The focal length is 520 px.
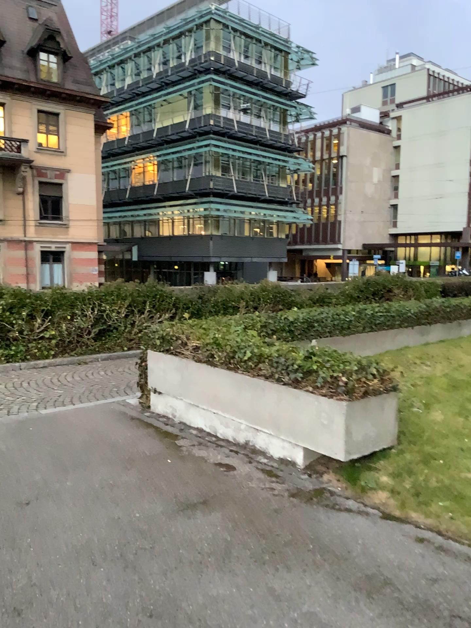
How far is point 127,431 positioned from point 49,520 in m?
1.72

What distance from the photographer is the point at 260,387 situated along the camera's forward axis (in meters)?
4.27

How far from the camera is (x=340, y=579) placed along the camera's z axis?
98.2 inches

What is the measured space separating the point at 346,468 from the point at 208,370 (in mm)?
1582

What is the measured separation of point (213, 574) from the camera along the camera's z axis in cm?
257

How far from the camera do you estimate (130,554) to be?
275cm

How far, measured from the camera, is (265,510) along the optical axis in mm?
3236

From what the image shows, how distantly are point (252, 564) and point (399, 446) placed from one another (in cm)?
180

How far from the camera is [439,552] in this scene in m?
2.71

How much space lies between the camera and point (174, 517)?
124 inches

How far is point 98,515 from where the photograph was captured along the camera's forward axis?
3.19 meters

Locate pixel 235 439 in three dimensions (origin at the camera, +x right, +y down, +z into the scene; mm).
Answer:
(9, 1167, 4605)

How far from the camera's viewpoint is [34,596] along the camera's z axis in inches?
95.4

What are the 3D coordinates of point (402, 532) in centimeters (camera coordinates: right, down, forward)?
(94, 126, 292)

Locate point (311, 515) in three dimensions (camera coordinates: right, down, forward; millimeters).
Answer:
(467, 1260, 3156)
